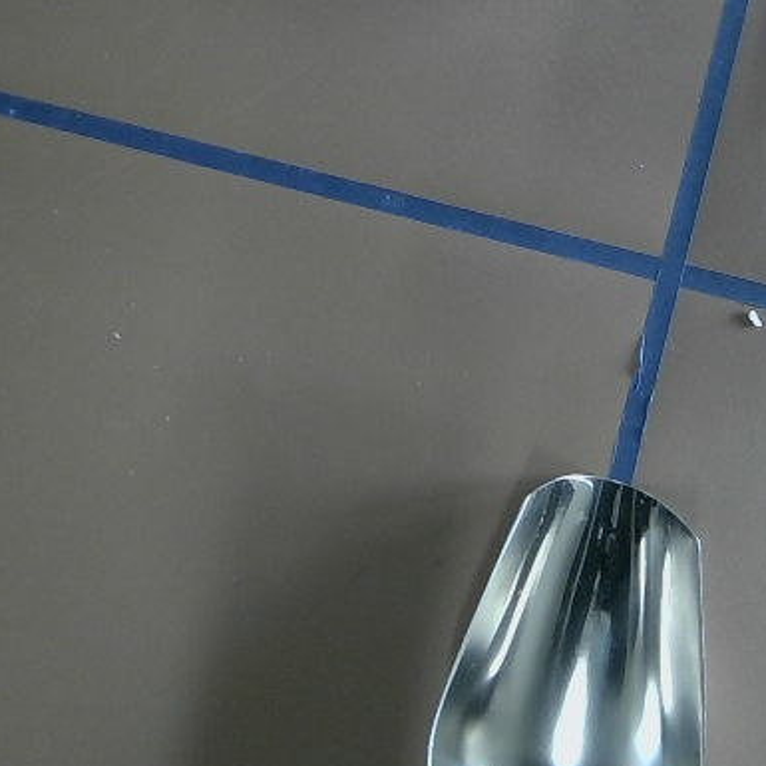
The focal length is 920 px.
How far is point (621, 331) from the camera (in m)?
0.381
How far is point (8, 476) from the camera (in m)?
0.371
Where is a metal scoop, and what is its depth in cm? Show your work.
Position in the image: (579, 671)
Opposite edges: (470, 627), (701, 627)
Size in pixels = 701 - 470 = 231 px
Physical size ~ 8.9 cm
Depth = focal length * physical size / size in pixels = 920 * 8.9 / 231 = 35.4 cm
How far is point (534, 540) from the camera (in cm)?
35.6
